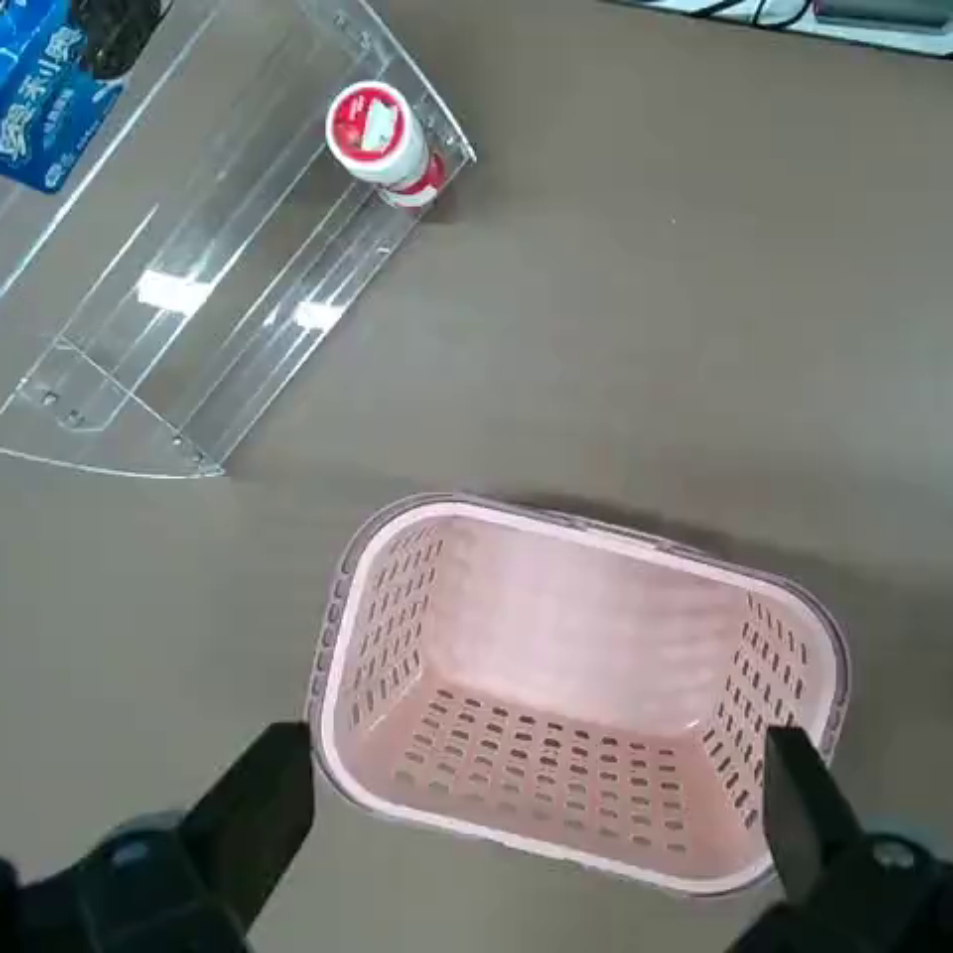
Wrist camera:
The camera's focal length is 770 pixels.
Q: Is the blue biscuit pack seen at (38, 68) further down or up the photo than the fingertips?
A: up
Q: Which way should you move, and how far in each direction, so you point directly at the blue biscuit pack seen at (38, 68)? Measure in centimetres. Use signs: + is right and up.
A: (-23.6, +21.1)
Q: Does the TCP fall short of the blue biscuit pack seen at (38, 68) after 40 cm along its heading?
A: no
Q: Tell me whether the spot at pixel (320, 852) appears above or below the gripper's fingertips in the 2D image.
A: below
